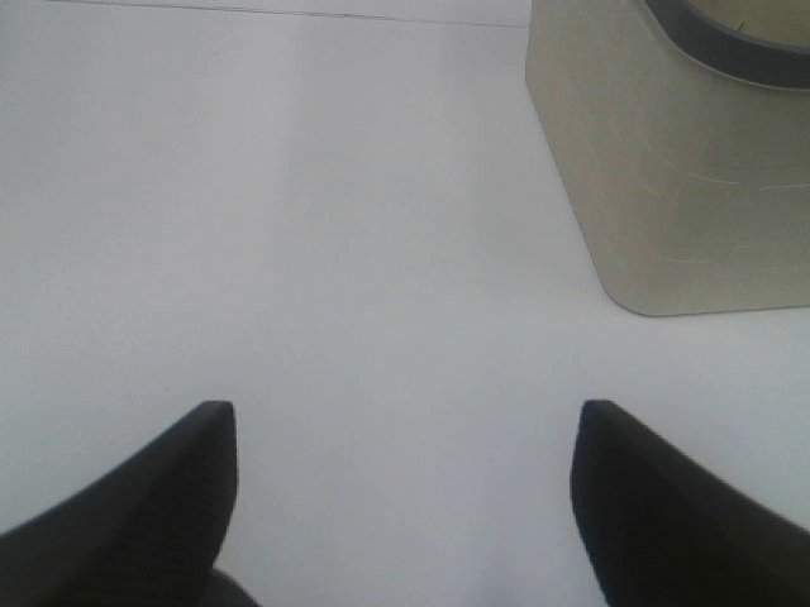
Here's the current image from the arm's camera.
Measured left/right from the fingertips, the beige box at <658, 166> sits 14.0 cm right.
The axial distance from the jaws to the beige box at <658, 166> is 23.5 cm.
